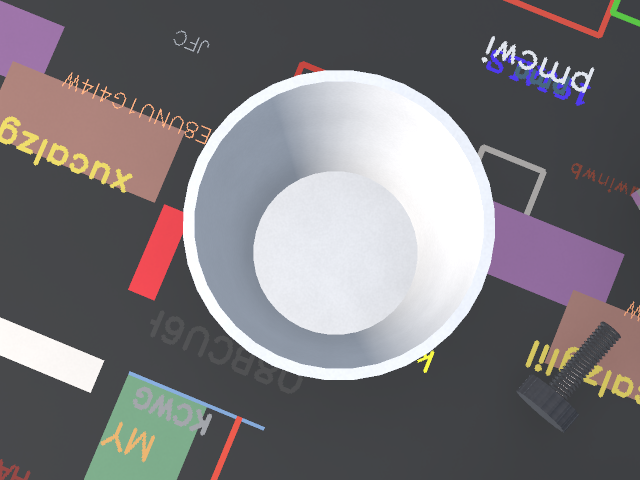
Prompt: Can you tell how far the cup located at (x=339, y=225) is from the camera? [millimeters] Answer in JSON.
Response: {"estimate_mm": 489}

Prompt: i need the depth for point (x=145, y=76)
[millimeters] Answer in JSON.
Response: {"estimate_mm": 498}

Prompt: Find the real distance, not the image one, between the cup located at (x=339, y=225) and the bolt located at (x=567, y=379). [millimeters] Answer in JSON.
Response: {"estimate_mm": 85}

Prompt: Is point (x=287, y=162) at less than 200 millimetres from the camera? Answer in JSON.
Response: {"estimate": false}

